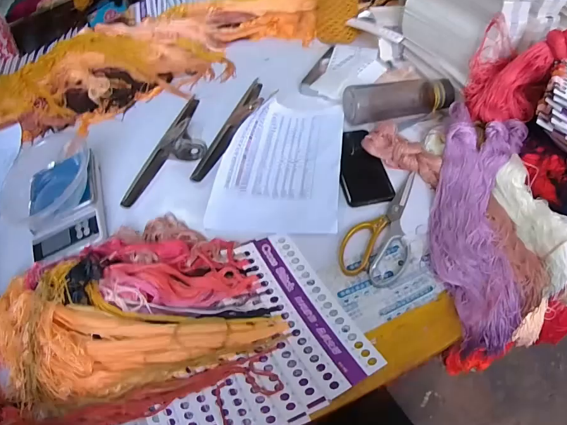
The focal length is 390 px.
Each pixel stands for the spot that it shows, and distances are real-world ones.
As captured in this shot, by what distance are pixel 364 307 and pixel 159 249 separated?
299 millimetres

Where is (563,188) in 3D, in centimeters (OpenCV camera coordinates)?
(43.5, -3.2, 50.0)

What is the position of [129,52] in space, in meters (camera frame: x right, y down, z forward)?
(-0.383, -0.343, 0.804)

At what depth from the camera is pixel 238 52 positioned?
0.898 meters

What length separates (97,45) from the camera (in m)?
0.776

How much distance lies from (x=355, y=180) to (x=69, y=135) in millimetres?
616

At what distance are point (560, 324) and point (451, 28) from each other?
727 millimetres

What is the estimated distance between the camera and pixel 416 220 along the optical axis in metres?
0.564

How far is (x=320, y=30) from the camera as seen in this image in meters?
0.906

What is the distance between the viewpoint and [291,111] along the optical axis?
74.5 cm

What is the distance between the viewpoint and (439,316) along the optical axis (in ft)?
1.550

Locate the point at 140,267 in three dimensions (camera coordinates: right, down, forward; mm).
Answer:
(-202, 77, 512)

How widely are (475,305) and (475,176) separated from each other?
0.667 ft

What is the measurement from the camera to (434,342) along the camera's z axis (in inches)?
17.81

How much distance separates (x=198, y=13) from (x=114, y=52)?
24.8cm

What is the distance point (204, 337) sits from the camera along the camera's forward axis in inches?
17.86

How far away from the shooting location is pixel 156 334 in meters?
0.454

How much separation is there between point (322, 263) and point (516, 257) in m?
0.272
